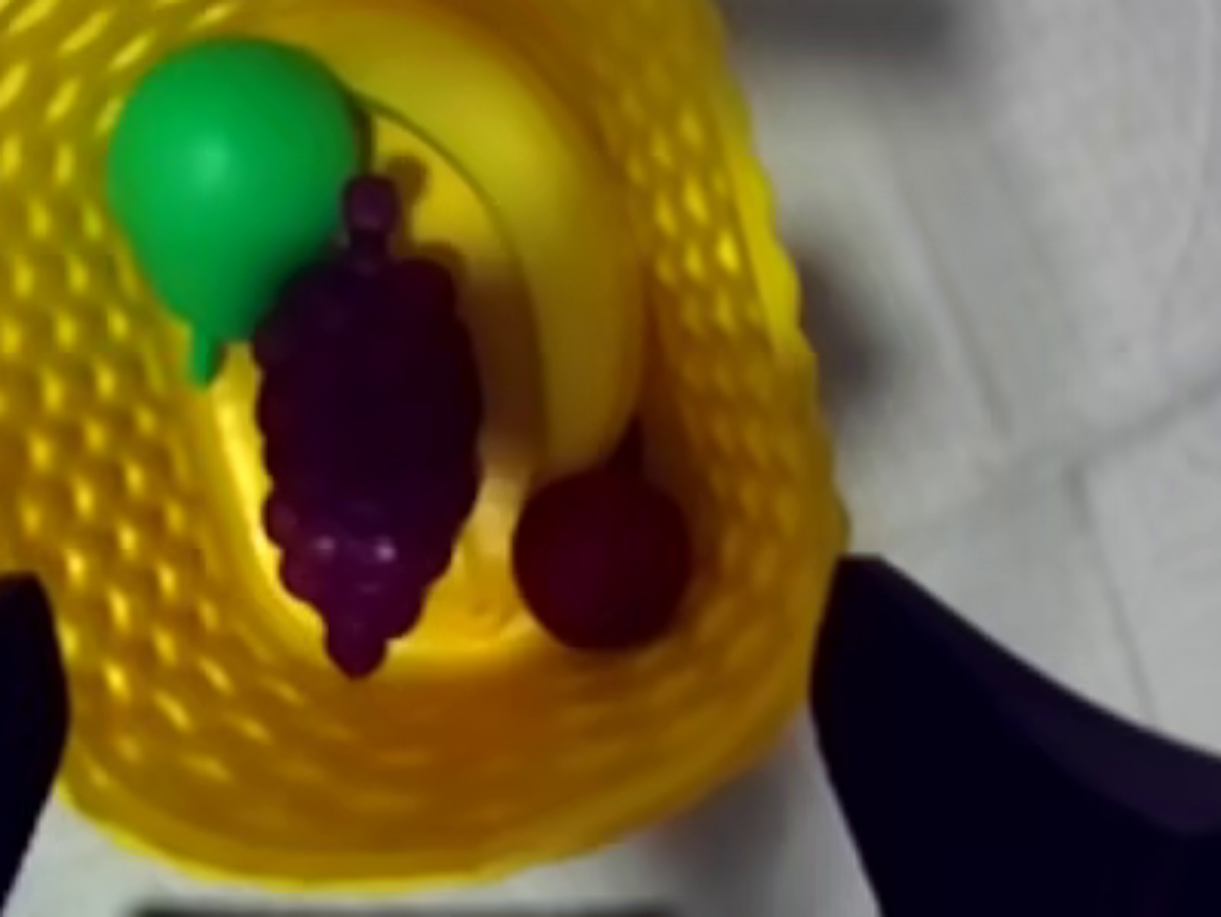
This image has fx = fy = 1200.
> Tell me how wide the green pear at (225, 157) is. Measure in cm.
6.6
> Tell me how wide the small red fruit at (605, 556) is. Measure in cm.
4.4
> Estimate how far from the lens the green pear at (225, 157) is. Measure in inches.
10.6
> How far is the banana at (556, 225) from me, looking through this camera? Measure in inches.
11.2
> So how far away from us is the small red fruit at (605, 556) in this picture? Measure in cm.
28.3
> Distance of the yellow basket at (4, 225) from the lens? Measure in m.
0.258
